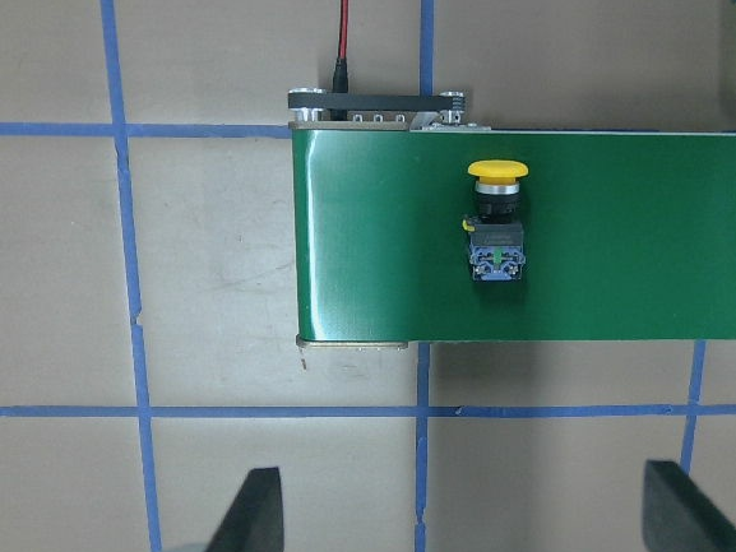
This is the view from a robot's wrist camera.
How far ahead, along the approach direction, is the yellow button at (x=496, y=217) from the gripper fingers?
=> 24.5 cm
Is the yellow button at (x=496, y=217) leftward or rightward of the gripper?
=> right
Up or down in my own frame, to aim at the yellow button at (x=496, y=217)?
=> up
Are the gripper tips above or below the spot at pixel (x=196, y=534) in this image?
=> above
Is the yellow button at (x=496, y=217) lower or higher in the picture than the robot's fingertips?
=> higher
